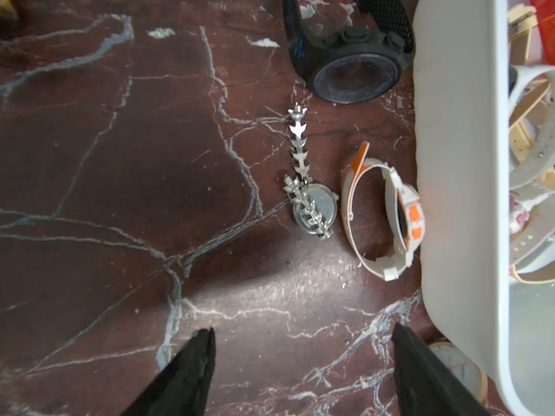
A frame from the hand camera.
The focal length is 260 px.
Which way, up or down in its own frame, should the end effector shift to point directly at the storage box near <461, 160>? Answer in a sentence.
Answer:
In the gripper frame, the vertical direction toward the storage box near <461, 160> is up.
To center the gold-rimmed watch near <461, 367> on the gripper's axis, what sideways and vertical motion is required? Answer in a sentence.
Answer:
The alignment correction needed for the gold-rimmed watch near <461, 367> in the end effector's frame is 10.0 cm to the right and 8.1 cm down.
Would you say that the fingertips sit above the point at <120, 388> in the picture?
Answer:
Yes.
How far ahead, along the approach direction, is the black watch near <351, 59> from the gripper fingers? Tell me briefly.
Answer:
6.2 cm more.
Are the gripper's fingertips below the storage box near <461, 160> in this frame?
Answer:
Yes.
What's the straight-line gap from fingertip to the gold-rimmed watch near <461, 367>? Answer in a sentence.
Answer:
The fingertips are 13.4 cm from the gold-rimmed watch near <461, 367>.
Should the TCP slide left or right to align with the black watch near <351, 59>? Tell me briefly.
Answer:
Right, as far as I can tell.
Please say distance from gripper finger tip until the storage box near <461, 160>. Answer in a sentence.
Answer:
The fingertips are 10.1 cm from the storage box.
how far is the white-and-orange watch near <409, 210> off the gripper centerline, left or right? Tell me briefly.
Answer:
Close to 5.4 cm to the right.
